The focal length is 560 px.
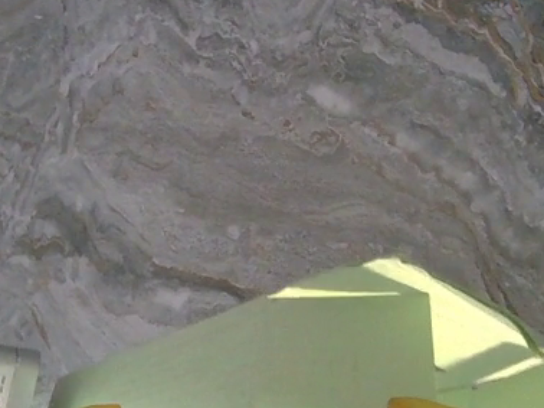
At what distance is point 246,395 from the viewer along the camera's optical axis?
14.3 centimetres

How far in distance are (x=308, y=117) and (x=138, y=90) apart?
16.2 centimetres

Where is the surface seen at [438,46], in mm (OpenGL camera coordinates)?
(90, 85, -311)

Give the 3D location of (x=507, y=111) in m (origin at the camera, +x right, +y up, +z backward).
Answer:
(0.120, 0.047, -0.292)

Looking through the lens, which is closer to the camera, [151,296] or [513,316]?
[513,316]

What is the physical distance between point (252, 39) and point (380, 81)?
0.101m

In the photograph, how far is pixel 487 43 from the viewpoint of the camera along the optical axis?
0.973 ft

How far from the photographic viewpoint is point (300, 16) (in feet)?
1.184

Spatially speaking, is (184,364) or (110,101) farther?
(110,101)

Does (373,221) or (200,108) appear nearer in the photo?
(373,221)

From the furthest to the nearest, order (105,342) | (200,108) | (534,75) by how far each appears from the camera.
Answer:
1. (105,342)
2. (200,108)
3. (534,75)

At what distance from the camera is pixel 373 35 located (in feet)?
1.092

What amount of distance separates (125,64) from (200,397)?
0.356 metres

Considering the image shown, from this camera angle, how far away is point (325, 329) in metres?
0.144

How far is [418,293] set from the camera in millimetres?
142

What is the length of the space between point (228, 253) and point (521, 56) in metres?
0.221

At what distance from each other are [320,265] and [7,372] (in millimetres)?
199

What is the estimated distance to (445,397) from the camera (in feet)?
0.628

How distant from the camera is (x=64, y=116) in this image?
1.662 feet

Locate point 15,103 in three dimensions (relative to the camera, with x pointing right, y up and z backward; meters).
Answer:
(-0.258, 0.101, -0.553)

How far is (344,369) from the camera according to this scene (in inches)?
5.36

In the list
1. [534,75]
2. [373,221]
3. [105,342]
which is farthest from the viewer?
[105,342]

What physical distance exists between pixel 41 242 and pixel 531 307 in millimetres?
432
